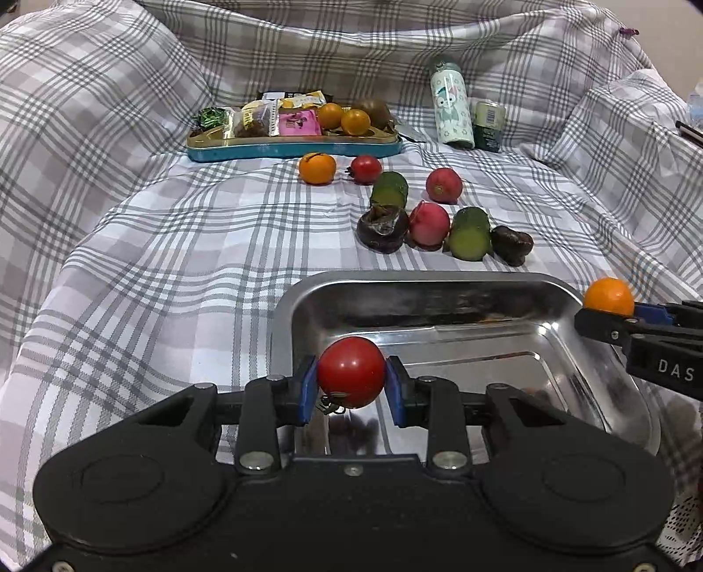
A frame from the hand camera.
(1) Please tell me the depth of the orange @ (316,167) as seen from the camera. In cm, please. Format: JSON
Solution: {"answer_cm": 33.8}
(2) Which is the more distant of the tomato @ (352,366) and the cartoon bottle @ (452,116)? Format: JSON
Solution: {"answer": "cartoon bottle"}
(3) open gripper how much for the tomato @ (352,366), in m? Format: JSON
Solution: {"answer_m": 0.031}
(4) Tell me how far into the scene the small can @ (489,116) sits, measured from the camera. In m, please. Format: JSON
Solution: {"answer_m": 0.501}
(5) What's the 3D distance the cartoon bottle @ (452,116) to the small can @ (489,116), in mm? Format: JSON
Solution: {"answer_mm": 78}
